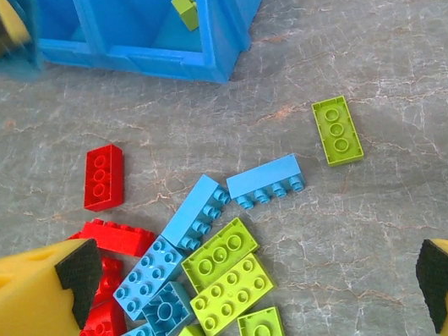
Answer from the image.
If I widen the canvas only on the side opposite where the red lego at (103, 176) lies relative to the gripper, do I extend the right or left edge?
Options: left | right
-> right
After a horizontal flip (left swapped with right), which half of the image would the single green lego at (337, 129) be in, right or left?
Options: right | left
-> left
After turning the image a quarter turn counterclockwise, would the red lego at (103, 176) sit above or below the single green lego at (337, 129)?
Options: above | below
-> below
